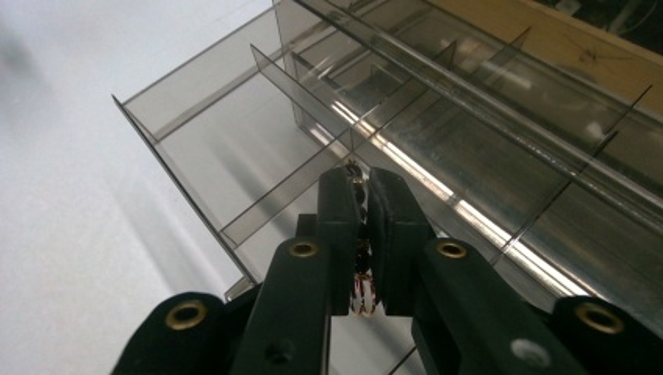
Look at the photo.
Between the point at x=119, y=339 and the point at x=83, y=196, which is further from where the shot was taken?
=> the point at x=83, y=196
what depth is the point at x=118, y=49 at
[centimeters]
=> about 30.7cm
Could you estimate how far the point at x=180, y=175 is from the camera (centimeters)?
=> about 23.4cm
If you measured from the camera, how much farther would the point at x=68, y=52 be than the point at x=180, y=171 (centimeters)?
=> about 7.0cm
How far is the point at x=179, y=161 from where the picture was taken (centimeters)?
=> about 24.1cm
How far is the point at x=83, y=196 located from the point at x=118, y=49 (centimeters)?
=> about 15.5cm
